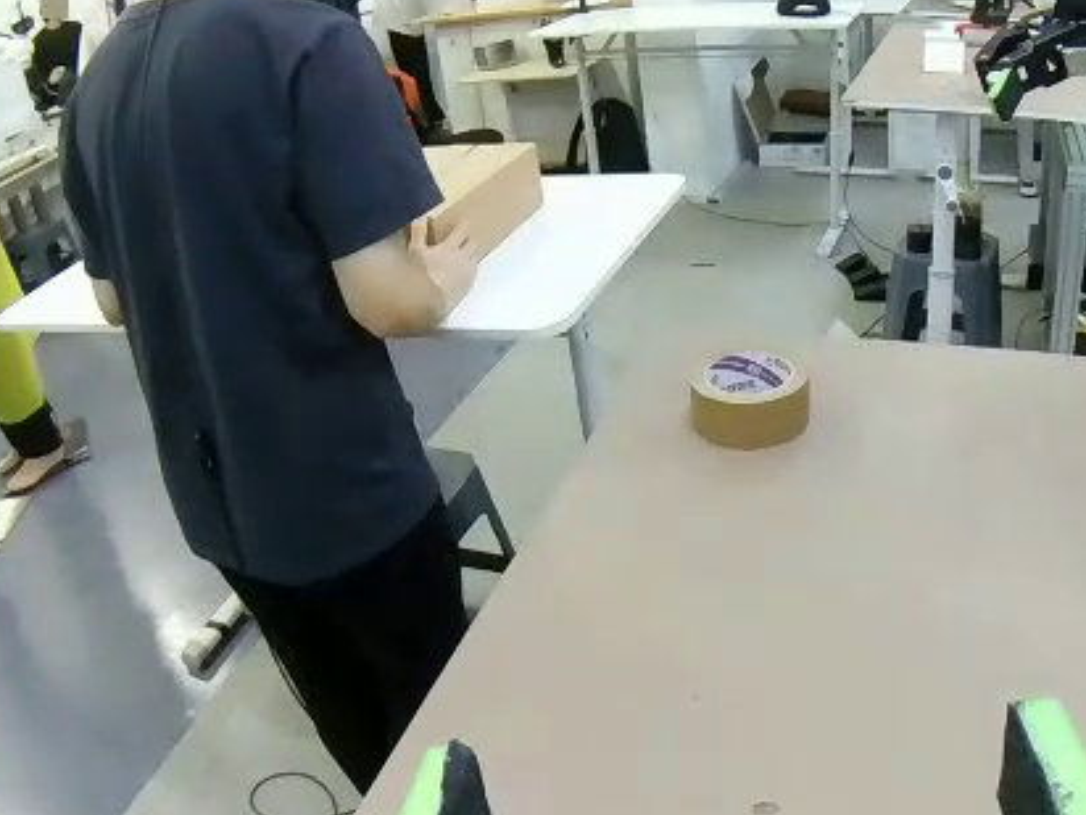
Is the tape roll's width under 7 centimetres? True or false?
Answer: false
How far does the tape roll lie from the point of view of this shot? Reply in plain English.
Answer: Close to 85.2 centimetres.
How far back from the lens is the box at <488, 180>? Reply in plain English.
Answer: 130.2 centimetres, roughly.
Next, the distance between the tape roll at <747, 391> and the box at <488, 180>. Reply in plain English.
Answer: Roughly 65.4 centimetres in a straight line.
